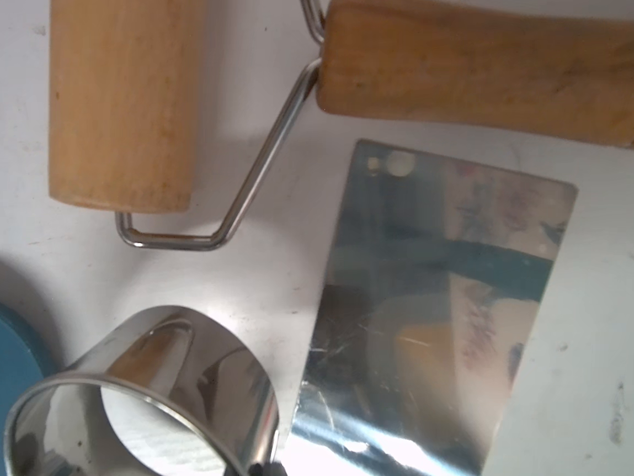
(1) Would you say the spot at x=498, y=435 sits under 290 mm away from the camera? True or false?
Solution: true
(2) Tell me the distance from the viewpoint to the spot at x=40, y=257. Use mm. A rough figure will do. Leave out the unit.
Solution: 126
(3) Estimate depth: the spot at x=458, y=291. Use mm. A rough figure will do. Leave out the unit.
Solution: 137
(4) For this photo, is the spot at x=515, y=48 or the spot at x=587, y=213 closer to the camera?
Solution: spot at x=515, y=48
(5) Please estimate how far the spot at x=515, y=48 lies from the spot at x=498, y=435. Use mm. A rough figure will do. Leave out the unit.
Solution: 118
